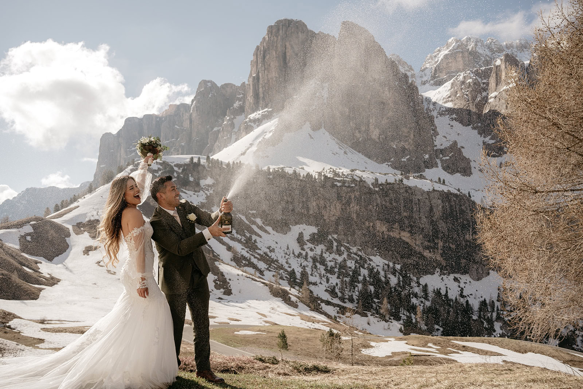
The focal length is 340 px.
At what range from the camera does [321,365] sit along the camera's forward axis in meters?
12.8

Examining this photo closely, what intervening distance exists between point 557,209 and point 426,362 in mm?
34166

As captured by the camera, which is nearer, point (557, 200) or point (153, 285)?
point (153, 285)

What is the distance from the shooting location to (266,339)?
48.5m

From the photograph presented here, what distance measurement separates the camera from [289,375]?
10523mm

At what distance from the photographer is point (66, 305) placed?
222ft

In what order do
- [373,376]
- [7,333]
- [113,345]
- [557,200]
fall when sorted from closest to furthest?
[113,345], [373,376], [557,200], [7,333]

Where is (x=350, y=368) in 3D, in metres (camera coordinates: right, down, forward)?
(2.21, 6.53, 12.66)

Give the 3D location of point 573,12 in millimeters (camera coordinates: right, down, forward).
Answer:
(9894, -6364, 11844)

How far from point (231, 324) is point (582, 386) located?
6826 centimetres

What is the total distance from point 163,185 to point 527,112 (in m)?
13.0

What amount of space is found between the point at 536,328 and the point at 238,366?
1193 cm

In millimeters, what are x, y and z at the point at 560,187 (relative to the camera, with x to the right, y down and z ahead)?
(9384, -235, 11750)

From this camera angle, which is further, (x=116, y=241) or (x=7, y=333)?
(x=7, y=333)

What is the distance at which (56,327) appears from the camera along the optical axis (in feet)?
137

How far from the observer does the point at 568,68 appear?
11305 mm

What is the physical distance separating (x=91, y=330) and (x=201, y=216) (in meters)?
3.18

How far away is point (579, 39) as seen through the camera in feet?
37.4

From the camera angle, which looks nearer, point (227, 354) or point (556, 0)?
point (556, 0)

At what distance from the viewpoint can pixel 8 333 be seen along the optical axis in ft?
99.5

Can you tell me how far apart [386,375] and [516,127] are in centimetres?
1098

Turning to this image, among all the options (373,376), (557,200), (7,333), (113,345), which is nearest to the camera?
(113,345)

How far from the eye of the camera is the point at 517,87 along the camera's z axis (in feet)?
44.8
